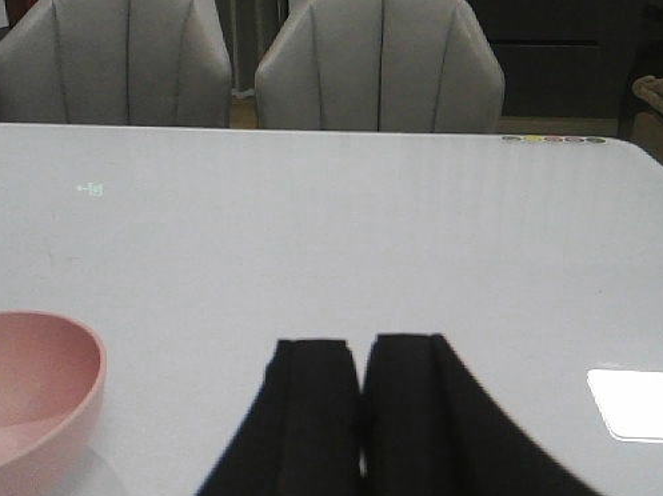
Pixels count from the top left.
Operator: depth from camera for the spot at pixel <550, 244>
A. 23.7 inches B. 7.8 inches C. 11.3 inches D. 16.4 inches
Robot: A
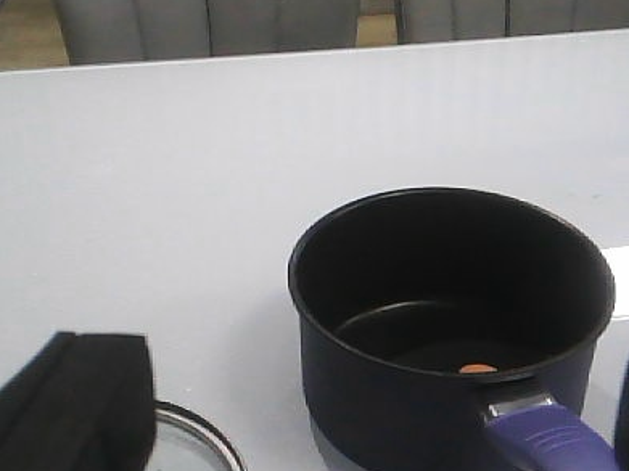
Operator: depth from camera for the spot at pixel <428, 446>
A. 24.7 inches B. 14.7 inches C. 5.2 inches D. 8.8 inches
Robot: B
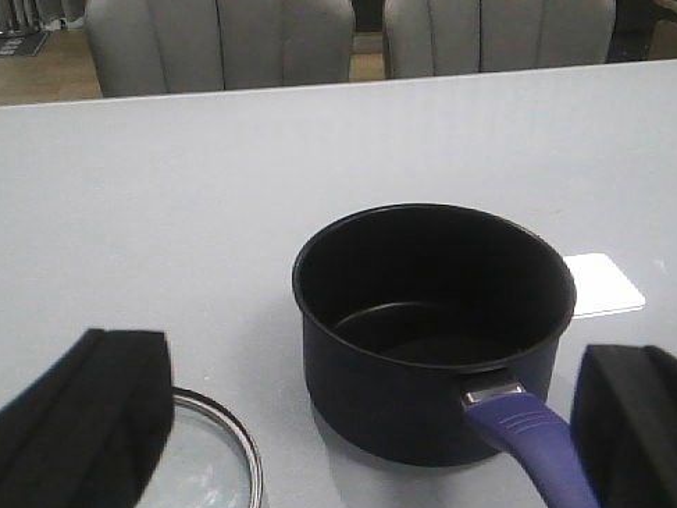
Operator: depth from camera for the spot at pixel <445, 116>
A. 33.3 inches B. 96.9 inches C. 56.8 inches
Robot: A
